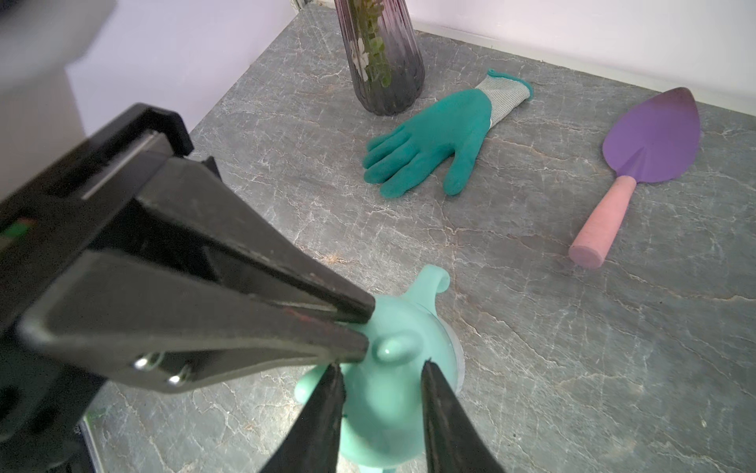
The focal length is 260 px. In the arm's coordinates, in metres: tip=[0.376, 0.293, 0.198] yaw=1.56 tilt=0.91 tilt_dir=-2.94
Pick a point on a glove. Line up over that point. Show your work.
Glove: pixel (447, 130)
Where the gripper would land: (382, 380)
Gap right in the picture: about 0.040 m
Gap up in the picture: about 0.250 m
Picture right, in the arm's axes = (cos(yaw), sin(yaw)) = (cos(1.56), sin(1.56)) = (0.011, 1.000)
Picture up, in the arm's axes = (-sin(yaw), cos(yaw)) = (-1.000, 0.011)
Move = gap right * picture right + gap up * picture up = 0.040 * (0.011, 1.000) + 0.250 * (-1.000, 0.011) = (-0.250, 0.043) m
Goal = tip + move = (0.376, 0.293) + (-0.250, 0.043) = (0.126, 0.336) m
Distance to move = sqrt((-0.250)^2 + 0.043^2) = 0.254 m
Lined up before the move (within 0.02 m)? 0.254 >= 0.02, so no
